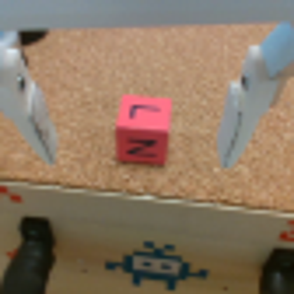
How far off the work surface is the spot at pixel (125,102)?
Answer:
Its height is 3.6 cm.
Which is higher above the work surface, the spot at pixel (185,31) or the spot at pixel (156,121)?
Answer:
The spot at pixel (156,121) is higher.
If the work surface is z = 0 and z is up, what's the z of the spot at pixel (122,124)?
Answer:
Its height is 3.5 cm.
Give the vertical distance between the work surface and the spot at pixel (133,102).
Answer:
It's 3.6 cm up.
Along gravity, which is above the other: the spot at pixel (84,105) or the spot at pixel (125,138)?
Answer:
The spot at pixel (125,138) is higher.
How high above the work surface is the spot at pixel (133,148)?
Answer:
It's 1.5 cm up.
